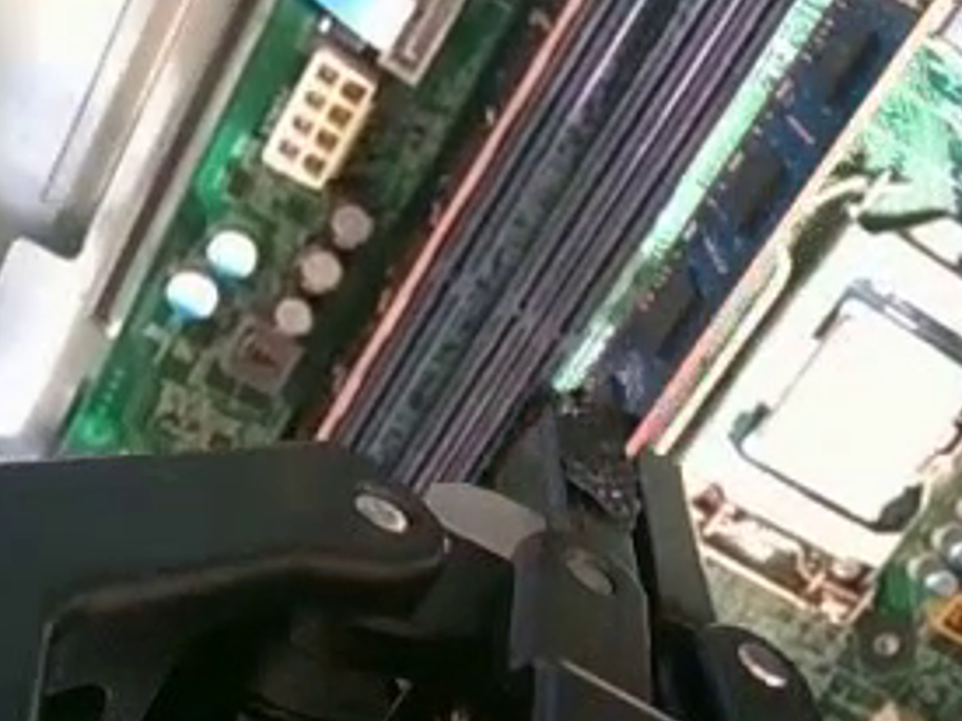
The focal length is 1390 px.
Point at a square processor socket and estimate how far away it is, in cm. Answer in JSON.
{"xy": [886, 365], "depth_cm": 24.0}
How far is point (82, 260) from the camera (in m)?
0.236
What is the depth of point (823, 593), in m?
0.263
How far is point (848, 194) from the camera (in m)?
0.228
